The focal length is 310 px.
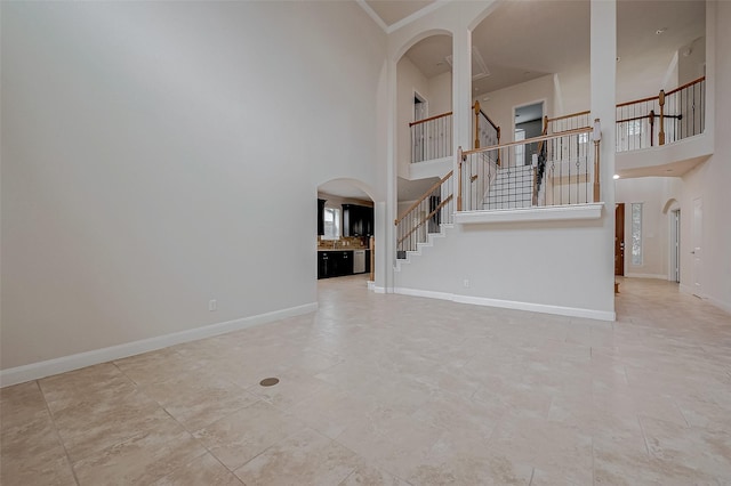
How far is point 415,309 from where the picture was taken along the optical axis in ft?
16.7

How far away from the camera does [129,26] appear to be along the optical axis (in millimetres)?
3059

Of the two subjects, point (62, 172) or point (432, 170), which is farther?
point (432, 170)

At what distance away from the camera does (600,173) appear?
14.7 feet

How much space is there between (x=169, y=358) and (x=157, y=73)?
2.95 meters

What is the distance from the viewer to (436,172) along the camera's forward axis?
7.19 metres

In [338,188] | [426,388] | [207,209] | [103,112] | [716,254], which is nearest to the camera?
[426,388]

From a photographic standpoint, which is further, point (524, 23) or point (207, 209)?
point (524, 23)

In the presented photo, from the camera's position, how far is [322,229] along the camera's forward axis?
957cm

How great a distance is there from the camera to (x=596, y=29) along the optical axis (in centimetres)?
457

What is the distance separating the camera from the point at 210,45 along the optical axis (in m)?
3.71

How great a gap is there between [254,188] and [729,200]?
7209mm

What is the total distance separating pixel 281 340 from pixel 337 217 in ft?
24.1

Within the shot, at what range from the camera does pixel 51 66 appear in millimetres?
2639

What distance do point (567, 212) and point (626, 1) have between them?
5.02 m

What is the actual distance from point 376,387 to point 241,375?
3.79ft

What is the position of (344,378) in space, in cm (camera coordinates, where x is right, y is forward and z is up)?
(-17, 253, -111)

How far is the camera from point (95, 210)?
2.86 meters

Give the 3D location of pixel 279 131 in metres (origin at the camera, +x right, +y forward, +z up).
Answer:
(-1.25, 4.45, 1.61)

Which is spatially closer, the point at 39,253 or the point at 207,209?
the point at 39,253

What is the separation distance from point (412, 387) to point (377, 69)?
6329 millimetres

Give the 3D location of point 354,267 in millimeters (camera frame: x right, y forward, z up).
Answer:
(-383, 10844, -866)

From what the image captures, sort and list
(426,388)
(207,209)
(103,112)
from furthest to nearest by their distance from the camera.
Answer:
(207,209), (103,112), (426,388)
